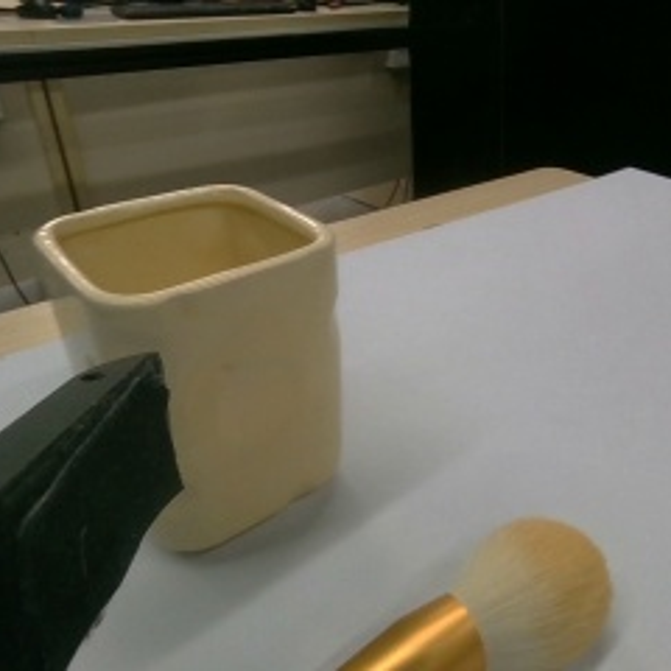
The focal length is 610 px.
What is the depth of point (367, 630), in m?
0.200
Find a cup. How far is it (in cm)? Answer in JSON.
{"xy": [225, 247], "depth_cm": 25.2}
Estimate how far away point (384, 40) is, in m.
1.252
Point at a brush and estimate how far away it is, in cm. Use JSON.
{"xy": [518, 619], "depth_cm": 17.4}
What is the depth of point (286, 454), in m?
0.223
